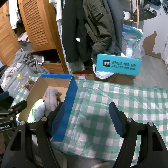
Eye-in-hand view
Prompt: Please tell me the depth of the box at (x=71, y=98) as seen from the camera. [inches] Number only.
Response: 14.7

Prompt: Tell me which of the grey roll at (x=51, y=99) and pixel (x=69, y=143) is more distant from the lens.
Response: grey roll at (x=51, y=99)

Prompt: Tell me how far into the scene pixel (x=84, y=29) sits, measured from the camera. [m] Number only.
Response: 0.500

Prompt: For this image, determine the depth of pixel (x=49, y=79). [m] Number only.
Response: 0.449

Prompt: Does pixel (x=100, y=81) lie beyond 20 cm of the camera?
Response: Yes

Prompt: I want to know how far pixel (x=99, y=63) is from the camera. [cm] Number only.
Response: 56.2

